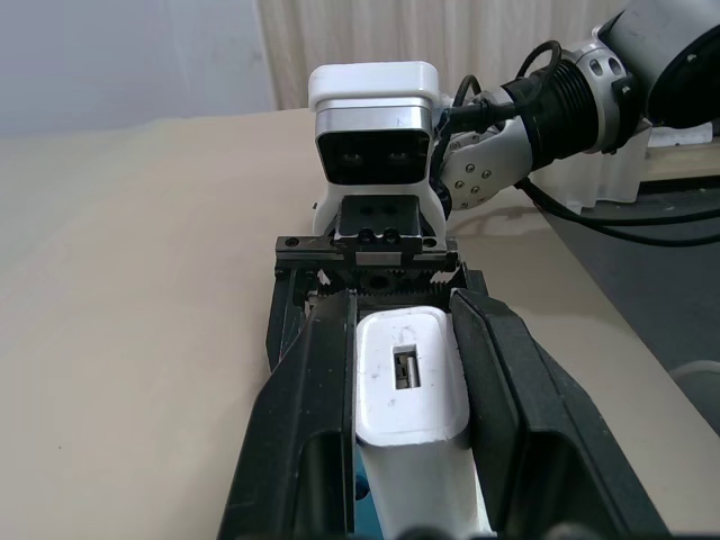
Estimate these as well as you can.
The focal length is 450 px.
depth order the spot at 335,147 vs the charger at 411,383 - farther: spot at 335,147
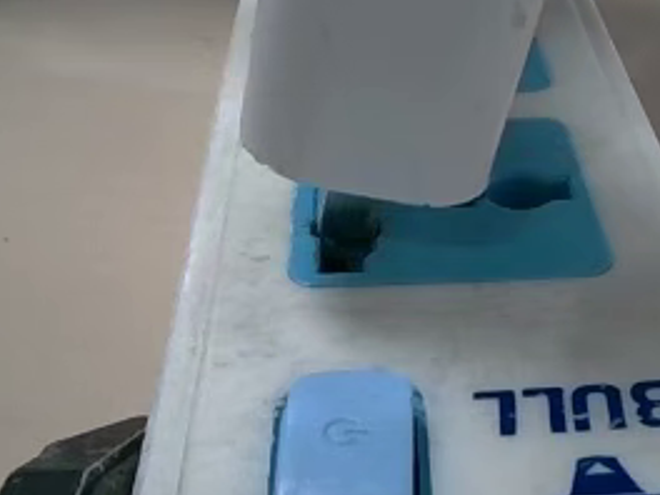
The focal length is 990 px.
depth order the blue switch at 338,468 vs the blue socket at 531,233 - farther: blue socket
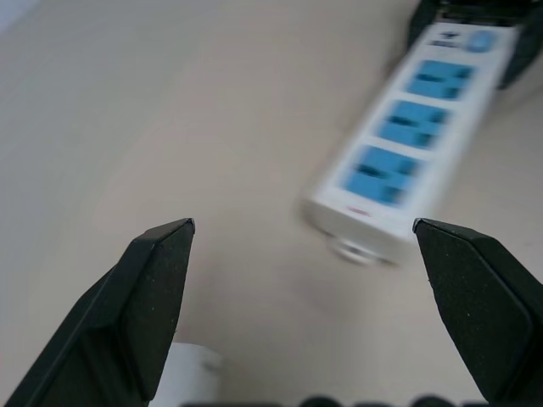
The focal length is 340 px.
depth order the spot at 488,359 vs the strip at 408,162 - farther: strip at 408,162
